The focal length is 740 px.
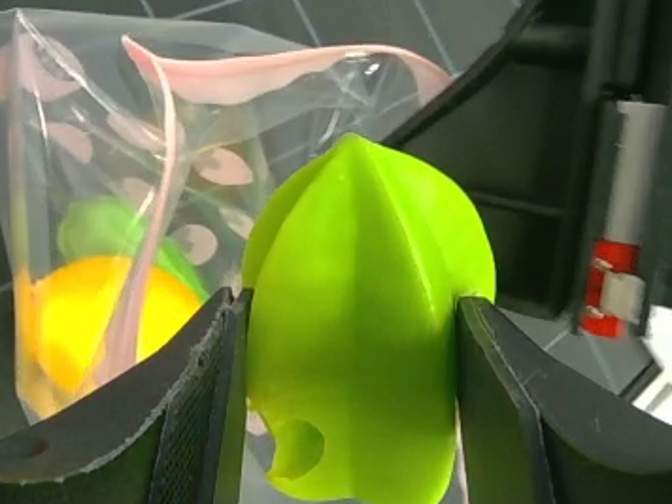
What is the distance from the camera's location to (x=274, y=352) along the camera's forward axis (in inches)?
5.51

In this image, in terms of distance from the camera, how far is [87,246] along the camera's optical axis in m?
0.405

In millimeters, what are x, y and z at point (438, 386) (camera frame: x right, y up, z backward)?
(19, -24, -136)

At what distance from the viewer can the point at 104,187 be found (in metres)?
0.421

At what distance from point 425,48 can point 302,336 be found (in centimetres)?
46.7

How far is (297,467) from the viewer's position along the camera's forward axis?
0.495 feet

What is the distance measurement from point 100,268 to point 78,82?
14.7 cm

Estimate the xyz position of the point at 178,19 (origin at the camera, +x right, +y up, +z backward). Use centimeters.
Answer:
(-10.0, 14.8, -47.0)

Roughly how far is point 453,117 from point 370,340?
0.072 meters

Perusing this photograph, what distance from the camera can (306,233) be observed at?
134 mm

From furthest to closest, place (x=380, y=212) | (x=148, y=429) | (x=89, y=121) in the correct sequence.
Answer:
(x=89, y=121)
(x=380, y=212)
(x=148, y=429)

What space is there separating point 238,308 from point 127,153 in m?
0.320

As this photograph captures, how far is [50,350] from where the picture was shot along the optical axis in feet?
1.015

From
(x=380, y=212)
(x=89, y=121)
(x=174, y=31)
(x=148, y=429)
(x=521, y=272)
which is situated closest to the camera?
(x=148, y=429)

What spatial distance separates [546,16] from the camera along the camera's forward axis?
16.0 cm

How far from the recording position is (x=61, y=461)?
0.229ft

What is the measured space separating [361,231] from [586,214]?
5.2cm

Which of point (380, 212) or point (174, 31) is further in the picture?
point (174, 31)

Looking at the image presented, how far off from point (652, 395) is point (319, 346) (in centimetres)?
55.0

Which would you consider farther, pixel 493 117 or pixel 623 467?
pixel 493 117

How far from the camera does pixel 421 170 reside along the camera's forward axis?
137mm

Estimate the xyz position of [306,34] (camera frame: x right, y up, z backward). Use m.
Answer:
(-0.020, 0.152, -0.515)

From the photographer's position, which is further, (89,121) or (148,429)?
(89,121)
